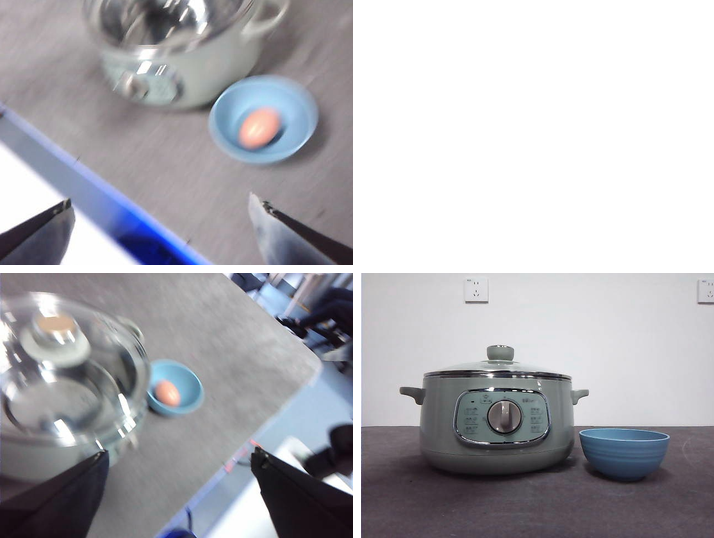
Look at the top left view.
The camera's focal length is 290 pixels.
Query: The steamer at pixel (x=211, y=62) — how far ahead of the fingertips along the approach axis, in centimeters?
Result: It's 25.0 cm.
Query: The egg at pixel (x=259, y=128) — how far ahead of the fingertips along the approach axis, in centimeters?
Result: It's 23.4 cm.
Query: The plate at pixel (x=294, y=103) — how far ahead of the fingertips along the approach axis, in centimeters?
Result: It's 25.0 cm.
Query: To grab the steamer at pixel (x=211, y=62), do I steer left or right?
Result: The steamer at pixel (x=211, y=62)? right.
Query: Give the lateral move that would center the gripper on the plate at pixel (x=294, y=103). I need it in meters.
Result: Estimate: 0.166 m right.
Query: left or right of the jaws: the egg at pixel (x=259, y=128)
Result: My answer: right.
